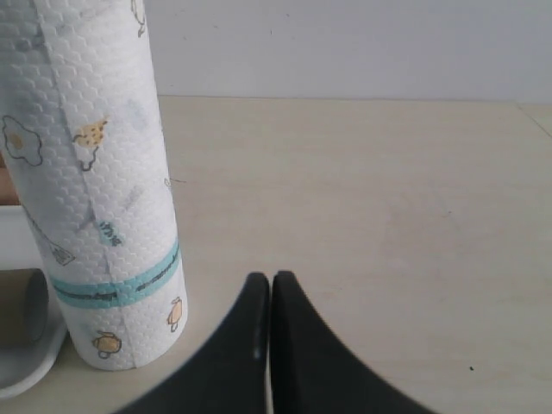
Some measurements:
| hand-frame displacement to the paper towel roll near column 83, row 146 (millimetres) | left by 88, then up by 21, then forward by 95 |
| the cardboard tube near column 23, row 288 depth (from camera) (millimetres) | 288 |
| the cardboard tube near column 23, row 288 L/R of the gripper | left |
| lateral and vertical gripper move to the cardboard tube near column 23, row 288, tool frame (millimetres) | left by 166, then down by 91 |
